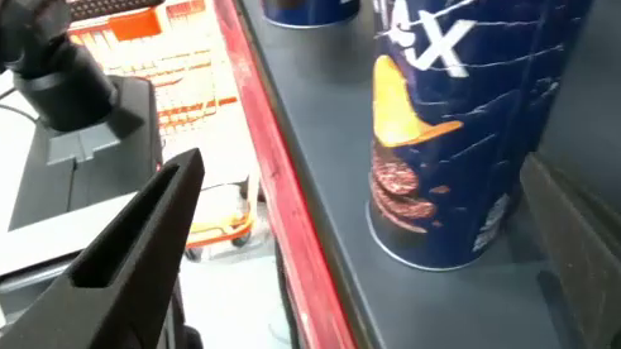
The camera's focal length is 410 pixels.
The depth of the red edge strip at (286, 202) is 24cm.
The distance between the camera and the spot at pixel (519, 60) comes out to 11cm.
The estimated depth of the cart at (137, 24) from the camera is 70cm.
